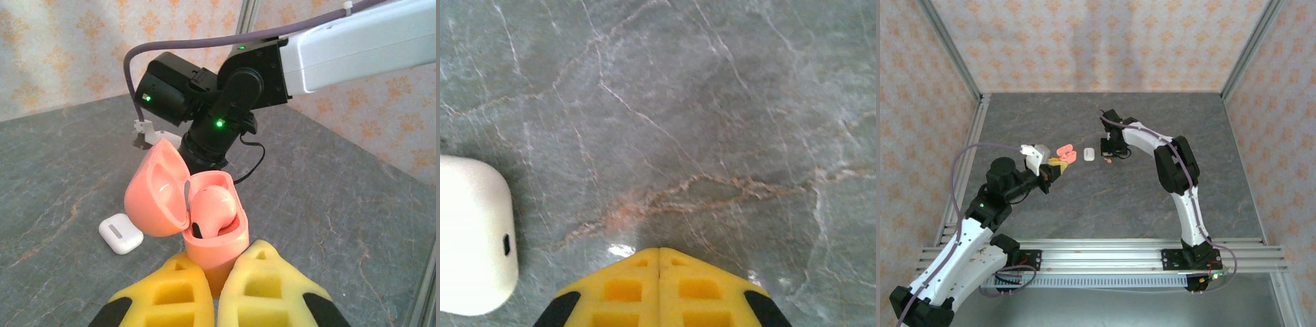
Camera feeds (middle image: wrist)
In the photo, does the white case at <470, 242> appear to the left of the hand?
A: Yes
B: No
A

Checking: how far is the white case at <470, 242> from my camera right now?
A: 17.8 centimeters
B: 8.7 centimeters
B

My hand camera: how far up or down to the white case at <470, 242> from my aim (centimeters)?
1.0 centimeters up

